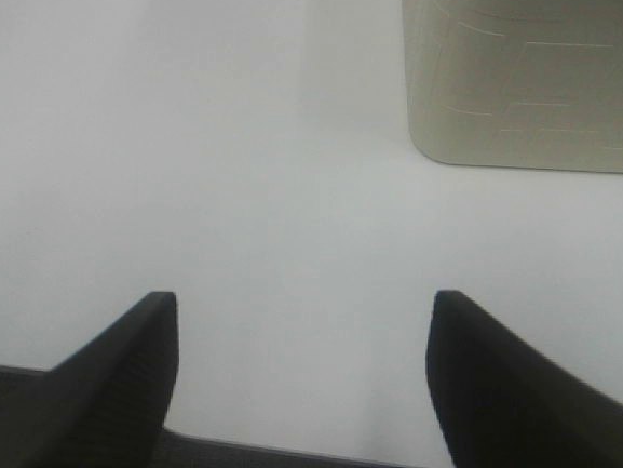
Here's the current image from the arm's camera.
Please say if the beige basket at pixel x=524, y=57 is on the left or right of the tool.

From what I can see, right.

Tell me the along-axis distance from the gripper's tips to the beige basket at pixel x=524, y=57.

212 millimetres more.

